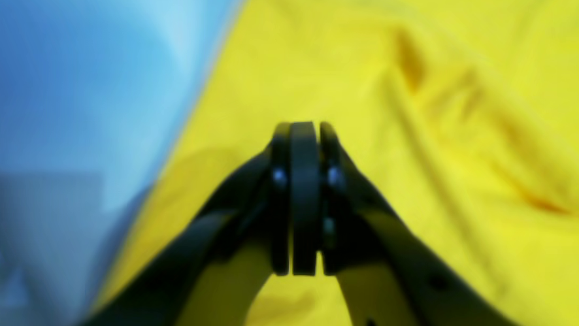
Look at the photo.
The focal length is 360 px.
The t-shirt at (496,92) is at a depth of 18.3 centimeters.
Pixel (146,37) and the t-shirt at (496,92) are 17.9 centimeters apart.
Along the camera's viewing axis, pixel (261,211) is 8.8 centimeters out.
The extra depth of pixel (144,134) over pixel (290,181) is 7.7 centimeters.
The distance between the lens and pixel (146,37) is 17.3 centimeters.
From where the picture was taken, pixel (325,0) is about 18.0 centimeters away.
